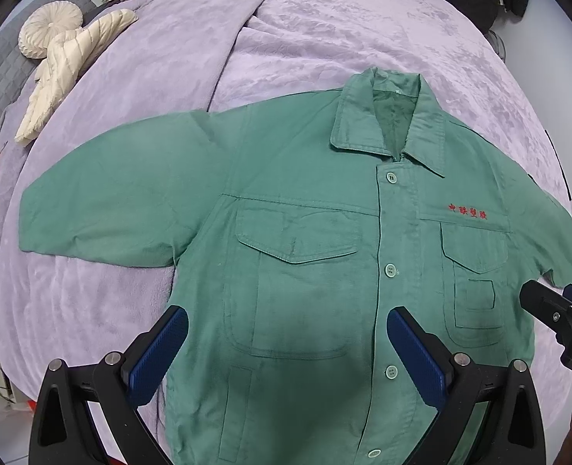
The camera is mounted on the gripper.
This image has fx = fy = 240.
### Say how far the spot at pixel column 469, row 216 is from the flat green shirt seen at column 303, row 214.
Estimated: 21.9 centimetres.

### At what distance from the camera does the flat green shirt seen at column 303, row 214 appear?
The depth is 24.1 centimetres.

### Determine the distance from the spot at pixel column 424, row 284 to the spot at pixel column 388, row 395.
Roughly 12.3 centimetres.

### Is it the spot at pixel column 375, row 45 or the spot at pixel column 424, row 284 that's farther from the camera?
The spot at pixel column 375, row 45 is the farther one.

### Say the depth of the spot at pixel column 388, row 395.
Maybe 17.9 centimetres.

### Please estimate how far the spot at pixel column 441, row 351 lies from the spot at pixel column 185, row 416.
roughly 25.1 centimetres

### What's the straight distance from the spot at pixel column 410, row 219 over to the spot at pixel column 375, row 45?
Approximately 33.7 centimetres.

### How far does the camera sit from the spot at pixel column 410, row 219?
Roughly 24.1 centimetres.

